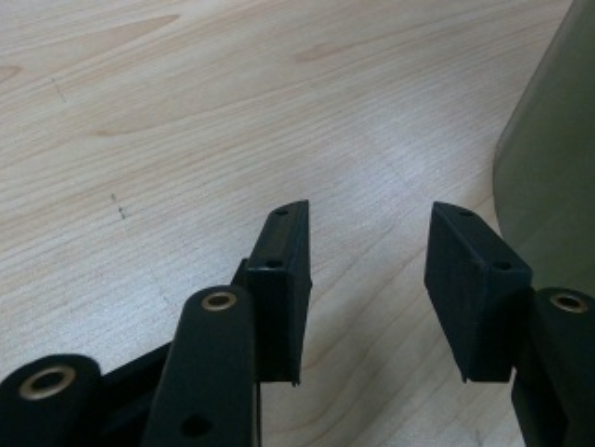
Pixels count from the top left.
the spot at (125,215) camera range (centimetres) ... 15.3
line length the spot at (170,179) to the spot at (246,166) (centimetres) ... 2.9
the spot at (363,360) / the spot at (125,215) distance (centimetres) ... 9.9
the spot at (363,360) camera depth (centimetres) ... 13.0
